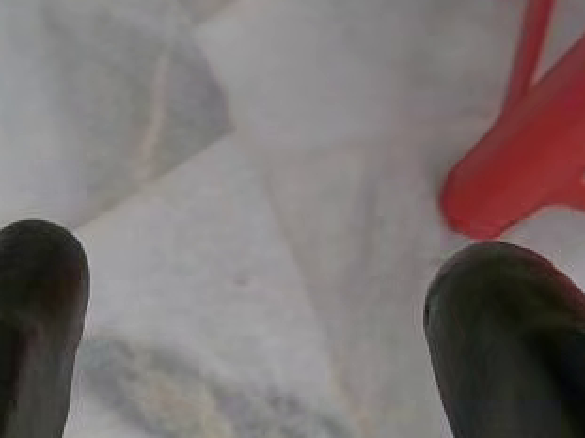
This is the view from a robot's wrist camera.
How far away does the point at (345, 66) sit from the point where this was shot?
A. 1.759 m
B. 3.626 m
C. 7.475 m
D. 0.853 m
D
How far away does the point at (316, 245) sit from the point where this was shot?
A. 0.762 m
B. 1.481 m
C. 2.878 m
A
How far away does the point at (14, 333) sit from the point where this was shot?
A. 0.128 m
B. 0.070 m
B
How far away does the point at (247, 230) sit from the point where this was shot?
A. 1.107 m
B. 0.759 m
B
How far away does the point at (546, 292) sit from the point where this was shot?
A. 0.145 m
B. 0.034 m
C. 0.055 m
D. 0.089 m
D
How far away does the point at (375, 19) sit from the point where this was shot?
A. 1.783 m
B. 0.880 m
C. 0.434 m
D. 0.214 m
B
